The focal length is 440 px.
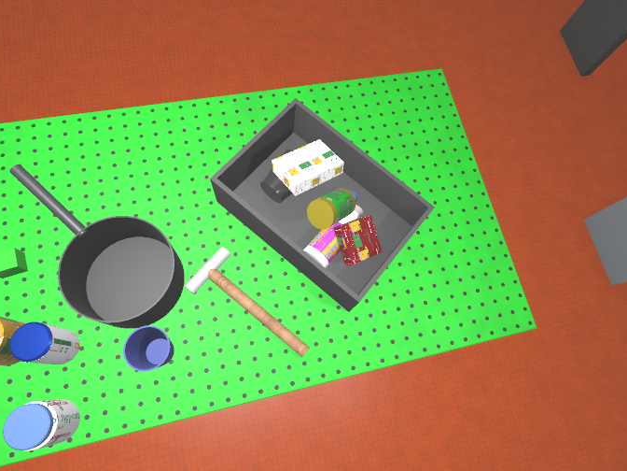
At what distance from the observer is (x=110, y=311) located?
90.4 centimetres

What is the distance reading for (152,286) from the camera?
0.926m

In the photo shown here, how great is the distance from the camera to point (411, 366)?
1710 mm

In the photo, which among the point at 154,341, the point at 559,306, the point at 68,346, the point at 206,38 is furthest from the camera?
the point at 206,38

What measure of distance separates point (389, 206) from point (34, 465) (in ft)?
4.788

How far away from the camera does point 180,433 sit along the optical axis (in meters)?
1.574

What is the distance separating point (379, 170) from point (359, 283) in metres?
0.247

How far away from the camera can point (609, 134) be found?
2.143 meters

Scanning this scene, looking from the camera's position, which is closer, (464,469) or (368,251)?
(368,251)

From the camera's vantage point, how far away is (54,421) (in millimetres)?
748

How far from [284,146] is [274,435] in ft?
3.528

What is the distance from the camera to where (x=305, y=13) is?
2206 millimetres

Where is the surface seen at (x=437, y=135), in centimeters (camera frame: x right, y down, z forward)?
(31.3, -25.1, 110.5)

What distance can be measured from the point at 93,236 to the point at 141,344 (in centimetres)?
22.7

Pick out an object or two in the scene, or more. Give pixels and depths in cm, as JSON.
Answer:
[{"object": "pot", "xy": [114, 265], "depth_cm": 93.3}, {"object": "jar", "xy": [41, 424], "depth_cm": 73.0}, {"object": "hammer", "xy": [243, 299], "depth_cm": 91.1}, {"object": "cup", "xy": [147, 349], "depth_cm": 88.7}]

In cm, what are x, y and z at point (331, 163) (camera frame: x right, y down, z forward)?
(3.8, -14.7, 89.9)

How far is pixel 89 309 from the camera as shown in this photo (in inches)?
34.35
